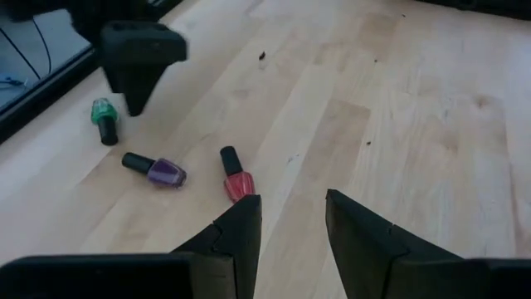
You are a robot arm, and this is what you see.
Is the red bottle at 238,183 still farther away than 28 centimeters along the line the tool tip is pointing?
No.
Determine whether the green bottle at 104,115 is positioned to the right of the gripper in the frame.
No.
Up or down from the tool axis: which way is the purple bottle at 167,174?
down
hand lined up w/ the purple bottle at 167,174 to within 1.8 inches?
No.
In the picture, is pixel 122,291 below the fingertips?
Yes.
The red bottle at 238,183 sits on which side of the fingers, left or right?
left
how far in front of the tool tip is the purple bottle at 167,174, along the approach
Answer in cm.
12.2
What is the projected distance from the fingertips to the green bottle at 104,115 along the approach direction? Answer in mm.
181
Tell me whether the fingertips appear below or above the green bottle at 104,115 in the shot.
Below.
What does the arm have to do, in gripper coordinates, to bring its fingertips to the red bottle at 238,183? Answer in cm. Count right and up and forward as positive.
-3.6, -5.0, 11.5
